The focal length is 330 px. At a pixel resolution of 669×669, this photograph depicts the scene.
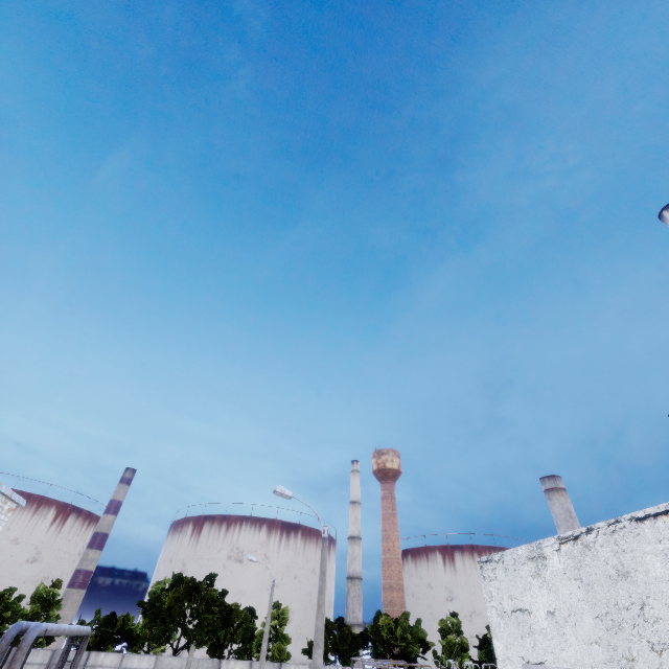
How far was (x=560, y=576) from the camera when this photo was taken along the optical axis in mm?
9367

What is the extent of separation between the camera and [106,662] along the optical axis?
98.6 ft

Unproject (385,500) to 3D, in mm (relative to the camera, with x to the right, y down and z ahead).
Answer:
(11945, 39037, 78812)

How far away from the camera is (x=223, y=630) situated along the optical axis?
123ft

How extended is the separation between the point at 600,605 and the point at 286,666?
3742cm

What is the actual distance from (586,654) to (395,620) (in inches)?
1620

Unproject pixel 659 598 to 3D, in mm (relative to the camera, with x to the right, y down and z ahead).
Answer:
(6940, 5644, 7152)

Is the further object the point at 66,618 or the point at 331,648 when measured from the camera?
the point at 66,618

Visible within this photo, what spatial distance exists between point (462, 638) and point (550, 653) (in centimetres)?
4098

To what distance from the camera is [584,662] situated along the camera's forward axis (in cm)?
830

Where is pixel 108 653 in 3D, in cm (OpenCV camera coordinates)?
(-2057, 2903, 3041)

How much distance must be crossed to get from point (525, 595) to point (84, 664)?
132ft

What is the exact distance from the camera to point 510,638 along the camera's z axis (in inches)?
415

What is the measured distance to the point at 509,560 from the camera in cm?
1121

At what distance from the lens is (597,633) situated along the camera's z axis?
26.8 feet

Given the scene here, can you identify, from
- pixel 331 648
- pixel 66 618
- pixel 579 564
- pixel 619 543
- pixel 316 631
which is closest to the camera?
pixel 619 543

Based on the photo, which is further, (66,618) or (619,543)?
(66,618)

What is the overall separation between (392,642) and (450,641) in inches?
274

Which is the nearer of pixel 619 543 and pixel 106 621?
pixel 619 543

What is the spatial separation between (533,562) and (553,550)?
0.96 m

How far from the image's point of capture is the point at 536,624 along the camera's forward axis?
9.77 meters

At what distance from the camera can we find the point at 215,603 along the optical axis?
34.4 m

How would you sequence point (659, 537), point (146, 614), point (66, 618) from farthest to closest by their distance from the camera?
point (66, 618) > point (146, 614) > point (659, 537)
